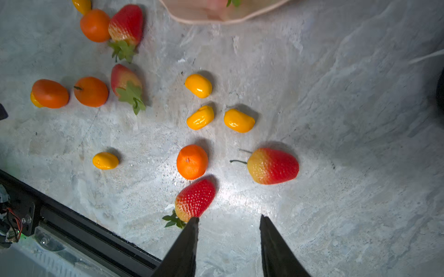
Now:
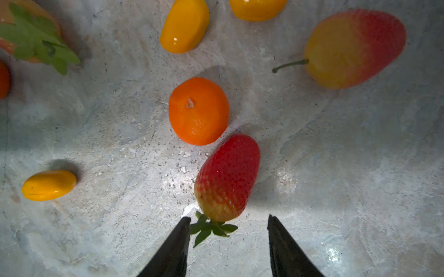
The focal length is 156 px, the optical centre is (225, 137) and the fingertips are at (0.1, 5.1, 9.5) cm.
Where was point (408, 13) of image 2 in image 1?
[309, 159]
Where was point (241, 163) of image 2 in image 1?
[202, 196]
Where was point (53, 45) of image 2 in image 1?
[137, 100]
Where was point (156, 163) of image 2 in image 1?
[162, 173]
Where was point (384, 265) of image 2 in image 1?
out of view
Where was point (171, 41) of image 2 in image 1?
[191, 123]
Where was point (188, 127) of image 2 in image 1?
[184, 169]
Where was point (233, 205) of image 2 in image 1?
[189, 215]
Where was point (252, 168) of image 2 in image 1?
[207, 201]
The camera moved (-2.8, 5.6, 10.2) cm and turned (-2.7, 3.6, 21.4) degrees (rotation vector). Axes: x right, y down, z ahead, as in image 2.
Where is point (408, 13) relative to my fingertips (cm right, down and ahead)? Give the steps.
Same point in image 1: (309, 159)
Lens distortion: small
Without the rotation = (309, 159) rotated by (2.7, -3.6, -21.4) degrees = (298, 122)
Shift in x = 298 − 408 = -110 px
Pixels from centre = 298 − 225 = 73 px
Depth = (focal length × move right − pixels from centre × move ahead) ÷ shift = (156 × (-2.8) − 73 × 10.2) ÷ (-110) = (-436.8 − 744.6) ÷ (-110) = -1181.4 ÷ (-110) = 10.7 cm
Right of the camera ≈ 12.6 cm
Down from the camera ≈ -8.0 cm
From the fingertips = (right, down, depth) − fingertips = (12.6, -8.0, 10.7) − (0.1, 5.1, 9.5) = (12.5, -13.1, 1.2) cm
Between the fingers? no
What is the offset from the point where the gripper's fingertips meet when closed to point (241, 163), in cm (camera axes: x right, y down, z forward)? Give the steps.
Same point in image 1: (202, 196)
Lens distortion: small, but non-square pixels can throw off triangulation
Estimated depth ≈ 10.9 cm
Right of the camera = (x − centre x) × depth ÷ focal length = (241 − 225) × 10.9 ÷ 156 = 1.1 cm
Down from the camera = (y − centre y) × depth ÷ focal length = (163 − 137) × 10.9 ÷ 156 = 1.8 cm
From the fingertips = (right, down, depth) − fingertips = (1.1, 1.8, 10.9) − (0.1, 5.1, 9.5) = (1.0, -3.3, 1.4) cm
Between the fingers? no
